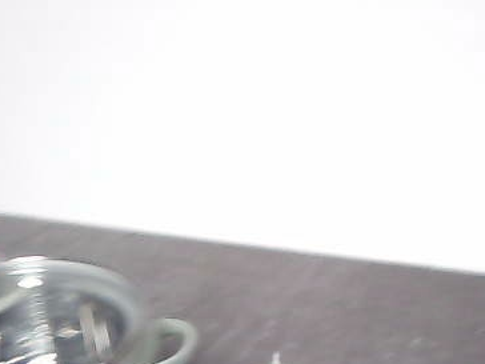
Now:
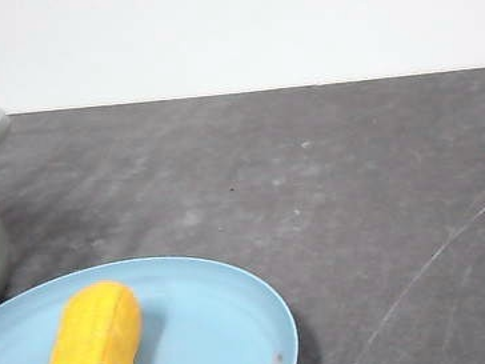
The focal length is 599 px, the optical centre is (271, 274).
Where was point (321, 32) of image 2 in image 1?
[446, 228]
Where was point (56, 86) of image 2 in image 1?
[208, 222]
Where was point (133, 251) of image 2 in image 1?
out of view
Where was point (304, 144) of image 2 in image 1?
[414, 343]
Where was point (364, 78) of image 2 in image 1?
[478, 271]
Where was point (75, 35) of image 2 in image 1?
[233, 188]
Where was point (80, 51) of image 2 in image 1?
[234, 201]
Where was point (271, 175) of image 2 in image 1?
out of view
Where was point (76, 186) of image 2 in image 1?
[215, 339]
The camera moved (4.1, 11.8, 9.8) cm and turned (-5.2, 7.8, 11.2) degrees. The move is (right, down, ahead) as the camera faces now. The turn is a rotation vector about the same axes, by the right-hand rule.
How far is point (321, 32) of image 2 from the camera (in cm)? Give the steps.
Same point in image 1: (446, 228)
Lens distortion: small
With the camera's turn undone = (446, 228) rotated by (5.2, -7.8, -11.2) degrees = (345, 150)
Disparity in y = 150 - 32 = 118 px
Pixels from centre = 150 - 274 = -124 px
Depth = (focal length × move down - pixels from centre × move ahead) / disparity = (599 × 11.8 - (-124) × 9.8) / 118 = (7068.2 - (-1215.2)) / 118 = 8283.4 / 118 = 70.2 cm
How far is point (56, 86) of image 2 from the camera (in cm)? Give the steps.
Same point in image 1: (208, 222)
Lens distortion: small
With the camera's turn undone = (208, 222) rotated by (5.2, -7.8, -11.2) degrees = (108, 187)
Disparity in y = 187 - 86 = 101 px
Pixels from centre = 187 - 274 = -87 px
Depth = (focal length × move down - pixels from centre × move ahead) / disparity = (599 × 11.8 - (-87) × 9.8) / 101 = (7068.2 - (-852.6)) / 101 = 7920.8 / 101 = 78.4 cm
